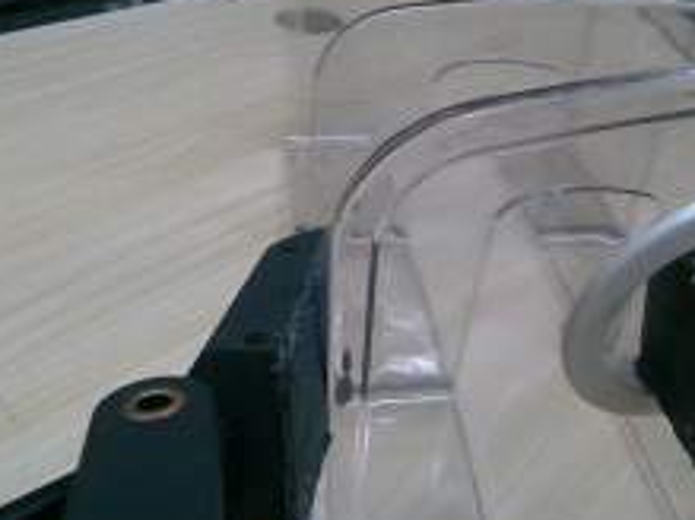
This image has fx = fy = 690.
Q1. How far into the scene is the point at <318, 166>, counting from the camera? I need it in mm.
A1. It's 329 mm away.

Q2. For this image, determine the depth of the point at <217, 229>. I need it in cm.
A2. Approximately 29.0 cm.

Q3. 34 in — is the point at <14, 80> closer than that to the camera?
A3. yes

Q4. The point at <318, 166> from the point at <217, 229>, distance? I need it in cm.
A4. About 6.4 cm, straight-line.

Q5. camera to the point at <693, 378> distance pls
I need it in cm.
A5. About 7.9 cm.

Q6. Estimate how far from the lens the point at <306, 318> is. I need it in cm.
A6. It's about 8.2 cm away.

